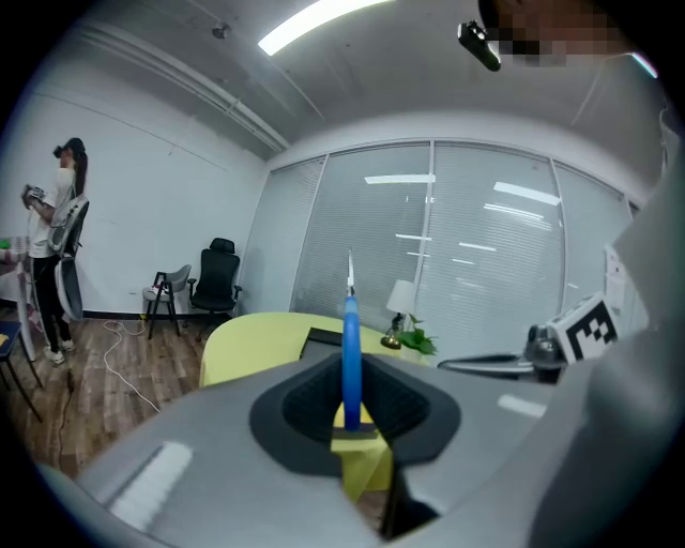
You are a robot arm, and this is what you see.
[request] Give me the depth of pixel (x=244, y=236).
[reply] 2140 millimeters
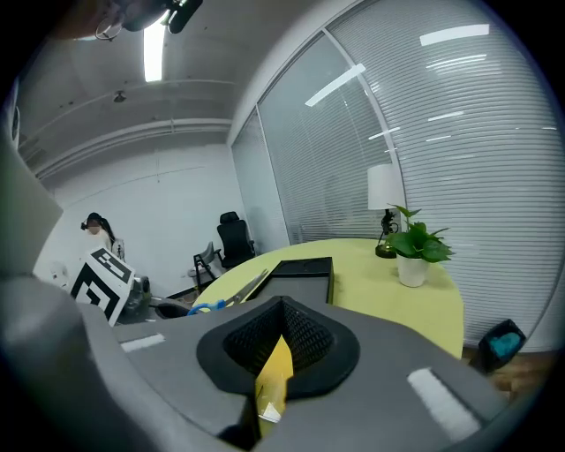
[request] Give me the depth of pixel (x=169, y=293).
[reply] 1736 millimeters
